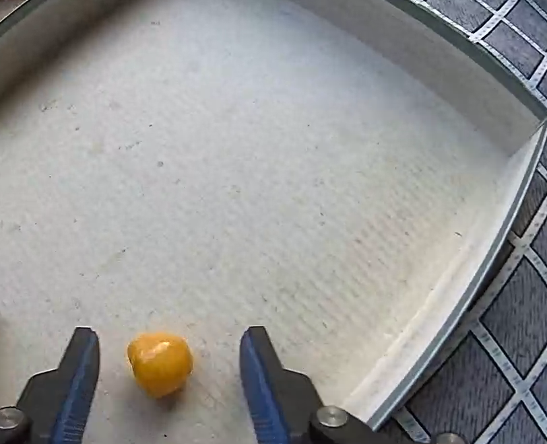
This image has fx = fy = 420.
What's the z-distance of the spot at <367, 442> from the camera? Tell me briefly.
Answer:
75 millimeters.
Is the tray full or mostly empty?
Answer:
The tray is mostly empty in this view.
camera to the spot at <506, 204> distance pls
Tell me briefly.
Answer:
I'd estimate 134 millimeters.
Compute the depth of the spot at <388, 109> in camera coordinates. Tell me briefly.
Answer:
The depth is 170 millimeters.
Range to the yellow tomato at pixel <159, 363>? Tell me briefly.
Answer:
About 116 millimeters from the camera.
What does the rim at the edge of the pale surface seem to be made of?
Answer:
Painted metal, it seems
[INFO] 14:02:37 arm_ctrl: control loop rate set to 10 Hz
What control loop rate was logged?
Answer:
The control loop rate was set to 10 Hz.
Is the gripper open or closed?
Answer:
It's open
